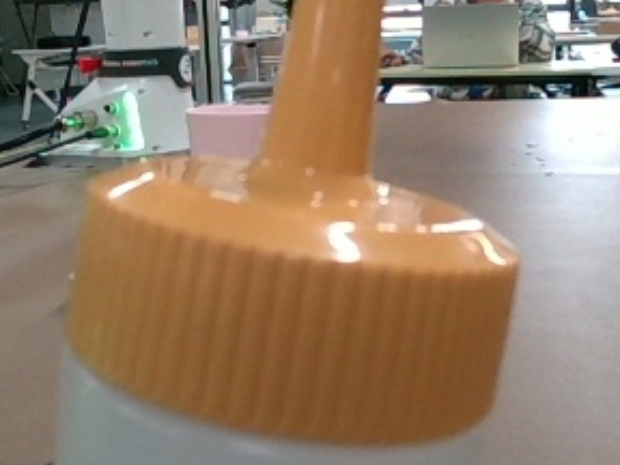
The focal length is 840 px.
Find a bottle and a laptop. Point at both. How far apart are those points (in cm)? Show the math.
Bottle: at (291, 319), depth ≈ 8.4 cm
Laptop: at (463, 35), depth ≈ 276.1 cm
Offset across the image ≈ 75.7 cm
Depth offset = 276.1 − 8.4 = 267.7 cm
Total distance = √(offset across the image² + depth offset²) = √(75.7² + 267.7²) = 278.2 cm
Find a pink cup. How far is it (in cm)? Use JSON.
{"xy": [224, 130], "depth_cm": 55.2}
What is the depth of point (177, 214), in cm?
8.9
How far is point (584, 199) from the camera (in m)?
0.813
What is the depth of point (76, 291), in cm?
10.0
